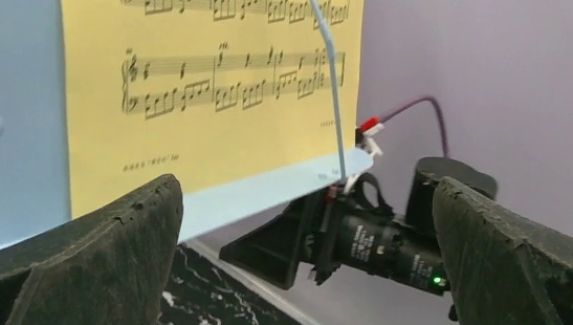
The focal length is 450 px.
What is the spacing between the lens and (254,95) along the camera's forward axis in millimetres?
256

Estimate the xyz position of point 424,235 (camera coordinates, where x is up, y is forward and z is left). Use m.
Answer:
(-0.064, 0.396, -0.122)

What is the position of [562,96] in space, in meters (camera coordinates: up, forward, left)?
(0.082, 0.543, -0.348)

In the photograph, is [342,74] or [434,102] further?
[434,102]

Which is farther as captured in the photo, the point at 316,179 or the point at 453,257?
the point at 316,179

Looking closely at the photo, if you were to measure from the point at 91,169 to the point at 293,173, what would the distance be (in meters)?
0.13

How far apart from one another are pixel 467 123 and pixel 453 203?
20.65 inches

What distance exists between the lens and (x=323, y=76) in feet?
0.98

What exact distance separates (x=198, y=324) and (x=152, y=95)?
589 millimetres

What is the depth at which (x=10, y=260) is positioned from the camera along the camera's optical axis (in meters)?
0.08

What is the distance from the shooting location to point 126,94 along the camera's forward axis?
0.20 m

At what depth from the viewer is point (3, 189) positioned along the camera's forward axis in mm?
175

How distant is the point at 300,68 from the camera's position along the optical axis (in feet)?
0.91

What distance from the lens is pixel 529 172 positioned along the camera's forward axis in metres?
0.59

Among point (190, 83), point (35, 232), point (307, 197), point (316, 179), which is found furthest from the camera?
point (307, 197)

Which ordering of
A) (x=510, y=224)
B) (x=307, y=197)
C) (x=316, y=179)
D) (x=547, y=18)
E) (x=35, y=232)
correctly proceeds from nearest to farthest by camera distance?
(x=510, y=224) < (x=35, y=232) < (x=316, y=179) < (x=307, y=197) < (x=547, y=18)

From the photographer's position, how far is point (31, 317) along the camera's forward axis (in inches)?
2.89

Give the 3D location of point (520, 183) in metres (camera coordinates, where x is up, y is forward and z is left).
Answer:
(-0.029, 0.603, -0.320)

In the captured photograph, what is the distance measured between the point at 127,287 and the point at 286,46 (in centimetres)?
18.8

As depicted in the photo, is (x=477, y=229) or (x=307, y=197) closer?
(x=477, y=229)

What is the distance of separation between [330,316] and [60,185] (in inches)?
27.91

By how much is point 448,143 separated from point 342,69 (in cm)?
36.9

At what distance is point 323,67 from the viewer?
0.969 ft
